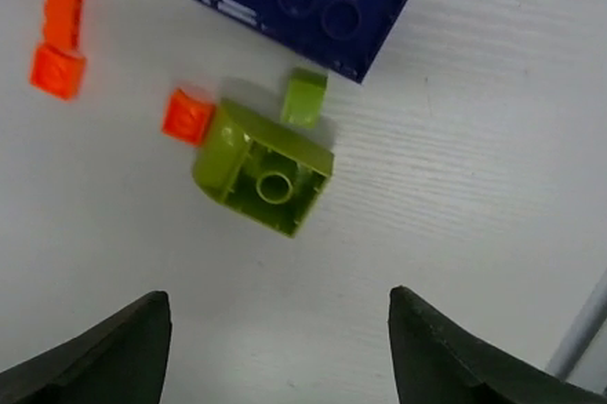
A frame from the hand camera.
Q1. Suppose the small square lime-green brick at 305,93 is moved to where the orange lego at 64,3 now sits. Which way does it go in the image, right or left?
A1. left

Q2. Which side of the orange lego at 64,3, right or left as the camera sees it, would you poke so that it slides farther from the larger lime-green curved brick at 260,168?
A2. right

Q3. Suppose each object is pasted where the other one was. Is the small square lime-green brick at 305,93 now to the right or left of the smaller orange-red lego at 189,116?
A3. left

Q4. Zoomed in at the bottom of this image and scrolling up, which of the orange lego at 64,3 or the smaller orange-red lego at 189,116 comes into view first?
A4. the smaller orange-red lego

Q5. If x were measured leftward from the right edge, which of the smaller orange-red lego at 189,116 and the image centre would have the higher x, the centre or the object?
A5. the object

